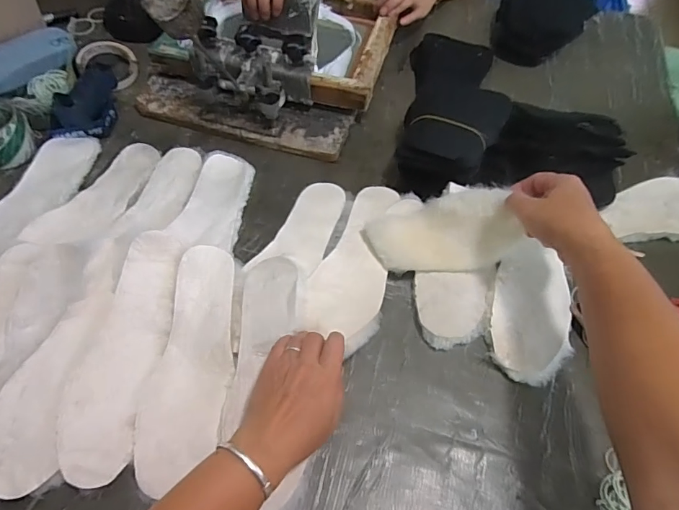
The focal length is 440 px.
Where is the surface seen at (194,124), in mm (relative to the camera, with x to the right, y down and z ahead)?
(-228, -203, 686)

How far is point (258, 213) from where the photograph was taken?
60.7 cm

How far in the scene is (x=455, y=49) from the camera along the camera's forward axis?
2.632 feet

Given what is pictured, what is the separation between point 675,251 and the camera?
58.3cm

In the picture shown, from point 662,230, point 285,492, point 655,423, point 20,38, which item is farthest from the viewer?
point 20,38

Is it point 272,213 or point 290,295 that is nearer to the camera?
point 290,295

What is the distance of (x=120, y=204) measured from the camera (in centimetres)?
57.9

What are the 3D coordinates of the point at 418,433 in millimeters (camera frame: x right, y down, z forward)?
(81, 185, 444)

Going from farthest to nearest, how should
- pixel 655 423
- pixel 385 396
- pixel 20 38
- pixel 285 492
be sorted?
pixel 20 38
pixel 385 396
pixel 285 492
pixel 655 423

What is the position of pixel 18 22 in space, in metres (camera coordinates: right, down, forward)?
(-0.473, -0.340, 0.642)

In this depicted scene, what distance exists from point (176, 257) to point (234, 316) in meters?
0.104

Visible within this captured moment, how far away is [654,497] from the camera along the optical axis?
272mm

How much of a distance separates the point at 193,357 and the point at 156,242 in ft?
0.469

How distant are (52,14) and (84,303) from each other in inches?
25.38

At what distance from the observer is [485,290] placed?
524mm

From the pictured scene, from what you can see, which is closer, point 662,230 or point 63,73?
point 662,230

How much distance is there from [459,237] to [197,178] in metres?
0.362

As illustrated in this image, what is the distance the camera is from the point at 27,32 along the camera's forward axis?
657mm

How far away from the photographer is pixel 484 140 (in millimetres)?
607

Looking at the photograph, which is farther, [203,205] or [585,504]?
[203,205]

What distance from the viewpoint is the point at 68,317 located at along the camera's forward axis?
459mm

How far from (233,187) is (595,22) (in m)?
0.788

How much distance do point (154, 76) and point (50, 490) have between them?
0.629 meters
